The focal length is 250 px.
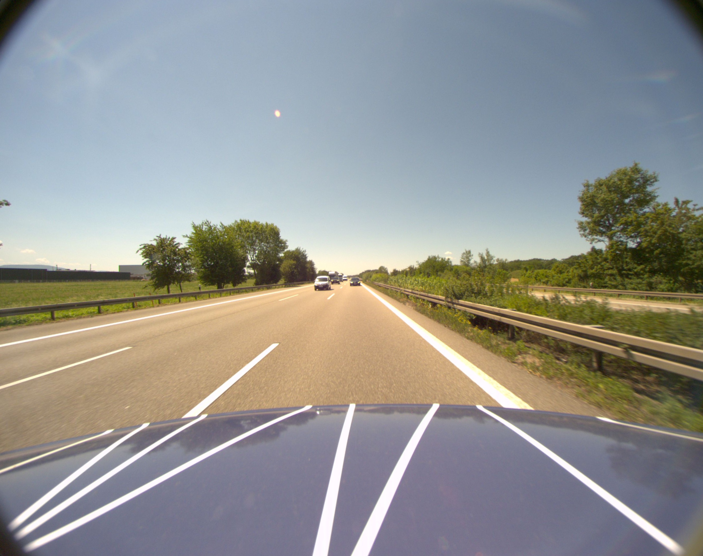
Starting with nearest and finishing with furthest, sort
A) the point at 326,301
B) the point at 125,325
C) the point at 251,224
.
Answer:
the point at 125,325
the point at 326,301
the point at 251,224

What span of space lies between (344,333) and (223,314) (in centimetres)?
771

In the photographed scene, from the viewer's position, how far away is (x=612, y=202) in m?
22.6

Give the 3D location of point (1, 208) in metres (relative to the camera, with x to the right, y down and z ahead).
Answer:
(-17.72, -3.63, 12.45)

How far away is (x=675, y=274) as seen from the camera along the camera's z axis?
768 inches

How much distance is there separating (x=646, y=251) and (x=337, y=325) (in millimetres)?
29257

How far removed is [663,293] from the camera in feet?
65.3

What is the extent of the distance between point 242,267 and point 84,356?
112ft

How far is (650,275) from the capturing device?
21.1m

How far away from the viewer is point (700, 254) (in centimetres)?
1793

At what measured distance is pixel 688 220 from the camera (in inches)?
756

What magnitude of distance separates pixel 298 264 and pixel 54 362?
74008 mm

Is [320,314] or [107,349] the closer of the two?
[107,349]

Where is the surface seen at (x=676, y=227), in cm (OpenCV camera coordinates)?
(2556, -417, 1951)

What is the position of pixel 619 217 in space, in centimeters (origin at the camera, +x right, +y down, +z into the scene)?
(2403, -568, 2223)

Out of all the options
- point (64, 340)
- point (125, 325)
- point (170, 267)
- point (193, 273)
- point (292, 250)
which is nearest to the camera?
point (64, 340)

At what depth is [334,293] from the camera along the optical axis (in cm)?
2454

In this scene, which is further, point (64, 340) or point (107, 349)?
point (64, 340)

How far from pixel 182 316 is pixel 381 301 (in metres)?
11.1

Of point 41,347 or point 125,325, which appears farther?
point 125,325

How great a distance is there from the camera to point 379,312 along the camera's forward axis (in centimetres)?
1113

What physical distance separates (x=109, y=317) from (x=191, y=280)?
16.4 m

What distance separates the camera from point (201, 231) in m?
32.3
